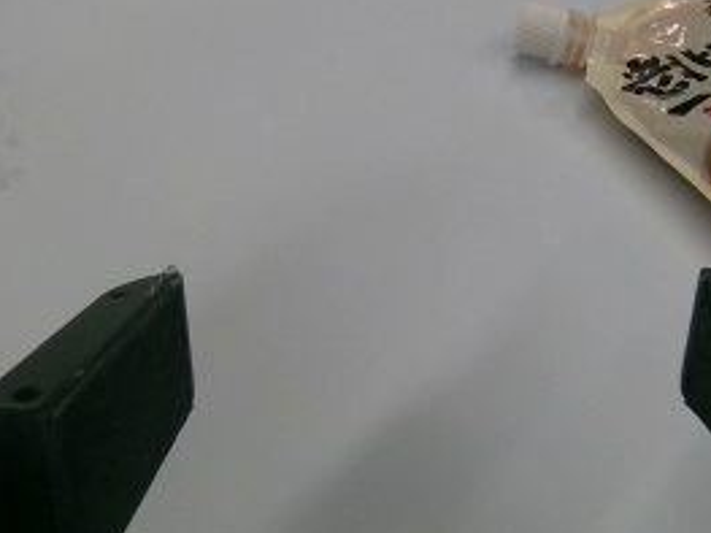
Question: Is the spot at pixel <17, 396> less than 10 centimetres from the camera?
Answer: yes

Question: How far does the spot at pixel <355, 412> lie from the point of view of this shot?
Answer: I'd estimate 15.4 centimetres.

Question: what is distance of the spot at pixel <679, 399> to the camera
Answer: That's 14.2 centimetres.

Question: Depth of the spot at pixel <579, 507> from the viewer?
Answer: Estimated at 13.2 centimetres.

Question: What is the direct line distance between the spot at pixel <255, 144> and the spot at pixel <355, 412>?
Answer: The distance is about 11.2 centimetres.

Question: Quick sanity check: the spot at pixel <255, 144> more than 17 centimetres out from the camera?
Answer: yes

